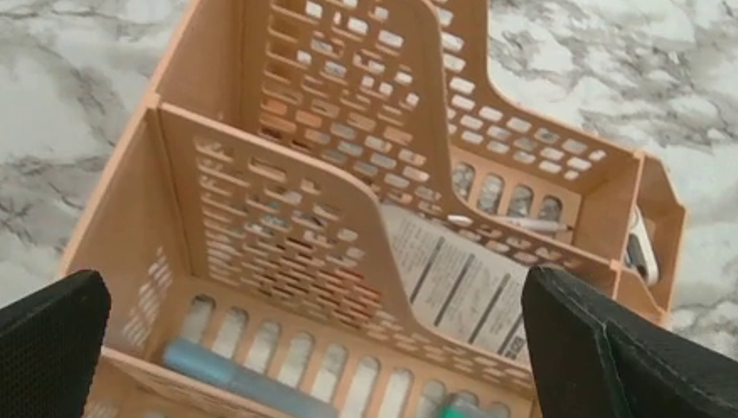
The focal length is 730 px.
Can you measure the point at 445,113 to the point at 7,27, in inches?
approximately 14.2 inches
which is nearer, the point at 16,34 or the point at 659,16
the point at 16,34
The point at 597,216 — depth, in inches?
approximately 20.6 inches
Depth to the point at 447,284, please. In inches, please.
approximately 19.2 inches
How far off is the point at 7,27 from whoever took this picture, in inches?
approximately 20.6 inches
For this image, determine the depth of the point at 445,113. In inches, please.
approximately 13.7 inches
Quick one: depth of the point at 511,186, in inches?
approximately 21.9 inches
